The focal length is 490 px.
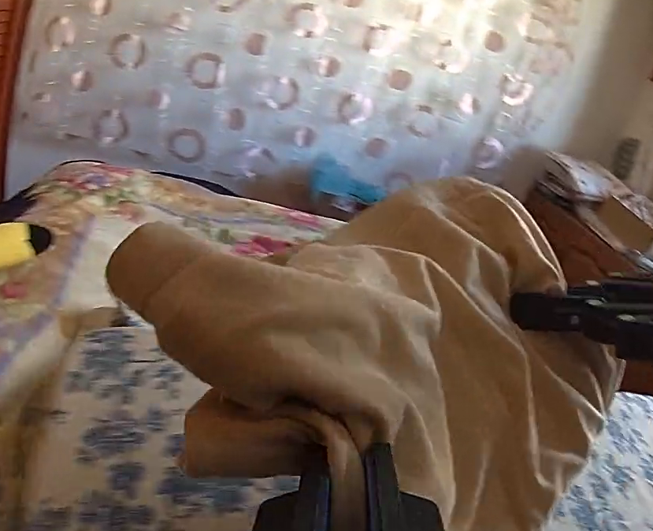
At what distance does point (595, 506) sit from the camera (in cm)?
28.6

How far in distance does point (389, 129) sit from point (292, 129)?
407 millimetres

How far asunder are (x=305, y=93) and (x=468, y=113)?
0.694 meters

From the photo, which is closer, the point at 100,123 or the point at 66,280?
the point at 66,280

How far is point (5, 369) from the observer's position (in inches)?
18.32

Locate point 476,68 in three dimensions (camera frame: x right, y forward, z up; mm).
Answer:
(618, 1888, 858)

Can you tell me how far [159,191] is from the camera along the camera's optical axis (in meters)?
1.171

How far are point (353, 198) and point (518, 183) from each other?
2.763 ft

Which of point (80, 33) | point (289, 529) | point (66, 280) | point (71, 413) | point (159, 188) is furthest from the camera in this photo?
point (80, 33)

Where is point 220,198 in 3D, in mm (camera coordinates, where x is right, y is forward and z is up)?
(-284, 1286, 186)

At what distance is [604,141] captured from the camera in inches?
84.12

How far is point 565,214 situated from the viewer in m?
1.958

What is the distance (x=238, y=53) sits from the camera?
1740mm

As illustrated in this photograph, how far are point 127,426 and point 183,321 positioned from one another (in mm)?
160

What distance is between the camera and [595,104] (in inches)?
80.43

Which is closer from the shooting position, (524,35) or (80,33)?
(80,33)

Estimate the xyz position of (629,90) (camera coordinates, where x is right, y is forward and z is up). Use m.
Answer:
(1.507, 2.013, 0.961)

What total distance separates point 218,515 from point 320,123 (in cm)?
187.2

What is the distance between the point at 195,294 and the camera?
0.364 ft

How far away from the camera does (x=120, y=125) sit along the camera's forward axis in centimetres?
177.4

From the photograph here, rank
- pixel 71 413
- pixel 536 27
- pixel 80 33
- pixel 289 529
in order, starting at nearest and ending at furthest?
1. pixel 289 529
2. pixel 71 413
3. pixel 80 33
4. pixel 536 27

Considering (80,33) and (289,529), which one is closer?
(289,529)

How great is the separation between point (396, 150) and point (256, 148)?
58.9 centimetres
